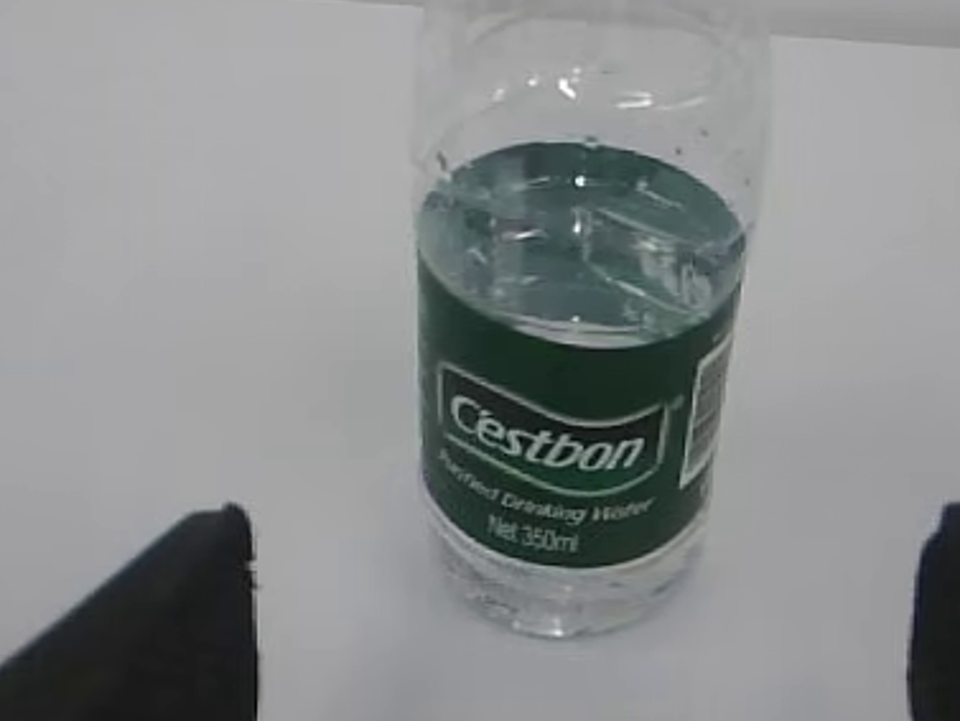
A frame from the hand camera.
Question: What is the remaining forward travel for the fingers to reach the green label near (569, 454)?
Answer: 3.1 inches

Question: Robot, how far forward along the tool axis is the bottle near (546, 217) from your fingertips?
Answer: 3.1 inches

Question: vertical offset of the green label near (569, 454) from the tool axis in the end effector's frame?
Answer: 1.5 inches down

